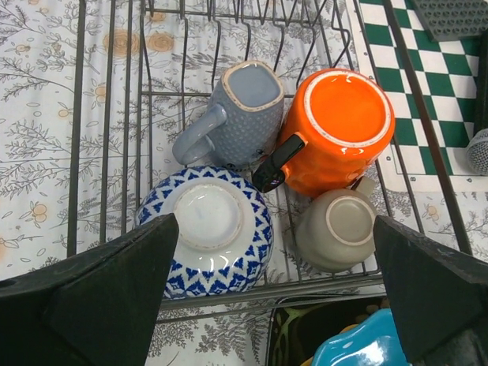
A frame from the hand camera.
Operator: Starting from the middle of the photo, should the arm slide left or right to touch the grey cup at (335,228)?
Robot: right
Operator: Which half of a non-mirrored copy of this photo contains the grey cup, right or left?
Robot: right
